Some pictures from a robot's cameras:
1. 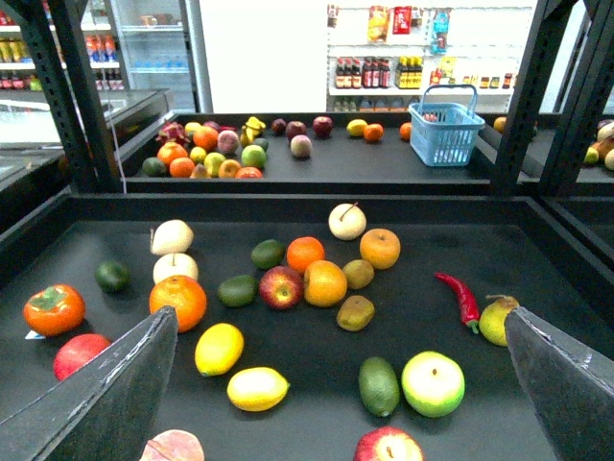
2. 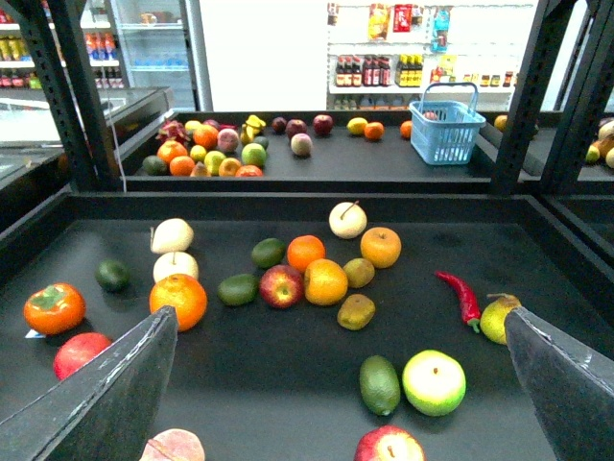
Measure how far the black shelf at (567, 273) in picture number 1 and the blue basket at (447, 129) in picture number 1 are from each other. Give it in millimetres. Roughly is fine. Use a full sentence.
The real-world distance between the black shelf at (567, 273) in picture number 1 and the blue basket at (447, 129) in picture number 1 is approximately 642mm.
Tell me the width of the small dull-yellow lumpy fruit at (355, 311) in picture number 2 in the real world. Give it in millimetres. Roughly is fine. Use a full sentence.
The small dull-yellow lumpy fruit at (355, 311) in picture number 2 has a width of 56mm.
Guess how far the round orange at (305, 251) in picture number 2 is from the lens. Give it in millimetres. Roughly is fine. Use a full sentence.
In camera coordinates, the round orange at (305, 251) in picture number 2 has a depth of 781mm.
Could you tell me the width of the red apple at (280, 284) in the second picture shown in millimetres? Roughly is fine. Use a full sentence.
Edge to edge, the red apple at (280, 284) in the second picture shown spans 80mm.
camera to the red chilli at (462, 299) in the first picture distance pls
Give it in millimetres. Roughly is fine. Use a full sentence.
From the lens, the red chilli at (462, 299) in the first picture is about 718mm away.
